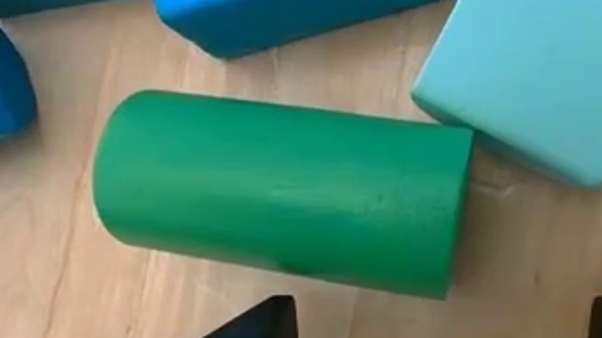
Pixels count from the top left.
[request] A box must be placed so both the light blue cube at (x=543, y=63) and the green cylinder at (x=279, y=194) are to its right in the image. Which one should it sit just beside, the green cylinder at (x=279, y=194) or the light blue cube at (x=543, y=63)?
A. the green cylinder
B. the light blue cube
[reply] A
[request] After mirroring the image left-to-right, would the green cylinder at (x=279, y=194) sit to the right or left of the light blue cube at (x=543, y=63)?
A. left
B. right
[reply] B
